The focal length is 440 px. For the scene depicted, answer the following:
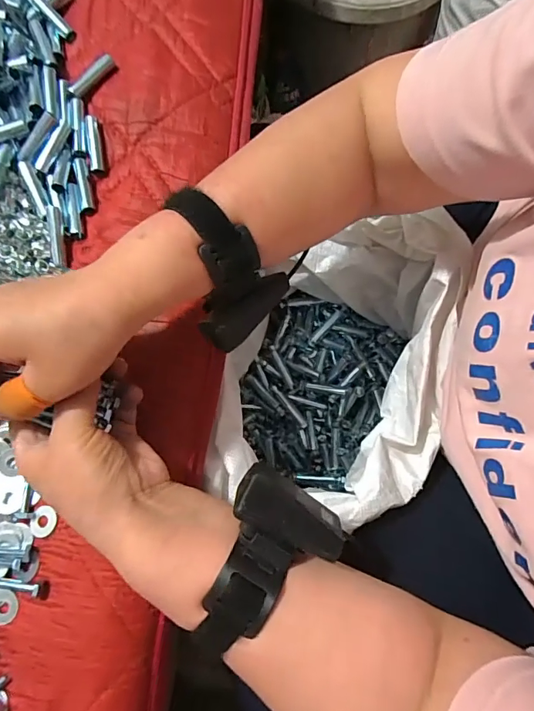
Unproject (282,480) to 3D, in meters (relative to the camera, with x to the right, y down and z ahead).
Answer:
(0.010, 0.075, 0.267)

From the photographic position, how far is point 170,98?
0.390m

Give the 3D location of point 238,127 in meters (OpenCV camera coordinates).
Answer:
(-0.026, -0.207, 0.401)

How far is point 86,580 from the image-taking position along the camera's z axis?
0.311 meters

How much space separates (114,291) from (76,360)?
0.043 meters

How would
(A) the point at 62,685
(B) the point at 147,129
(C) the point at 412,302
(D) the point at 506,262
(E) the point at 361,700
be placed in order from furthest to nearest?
(C) the point at 412,302 → (B) the point at 147,129 → (A) the point at 62,685 → (D) the point at 506,262 → (E) the point at 361,700

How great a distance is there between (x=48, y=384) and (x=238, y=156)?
177 millimetres

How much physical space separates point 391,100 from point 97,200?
25.0cm

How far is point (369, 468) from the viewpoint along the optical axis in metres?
0.374

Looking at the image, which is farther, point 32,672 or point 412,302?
point 412,302

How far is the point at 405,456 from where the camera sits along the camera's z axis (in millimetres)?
400

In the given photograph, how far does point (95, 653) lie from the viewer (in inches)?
11.87

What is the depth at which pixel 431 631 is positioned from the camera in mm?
266

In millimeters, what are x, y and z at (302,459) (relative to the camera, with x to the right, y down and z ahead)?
(43, 129, 547)

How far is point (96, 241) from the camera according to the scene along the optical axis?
373 millimetres

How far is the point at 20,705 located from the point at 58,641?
0.144 feet

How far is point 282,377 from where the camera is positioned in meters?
0.532

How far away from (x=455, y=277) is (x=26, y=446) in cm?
34.5

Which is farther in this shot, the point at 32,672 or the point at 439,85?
the point at 32,672

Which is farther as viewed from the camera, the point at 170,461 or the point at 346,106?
the point at 170,461

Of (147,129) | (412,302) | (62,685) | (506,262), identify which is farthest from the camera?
(412,302)

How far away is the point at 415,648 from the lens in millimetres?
249

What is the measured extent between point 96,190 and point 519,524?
0.397 meters
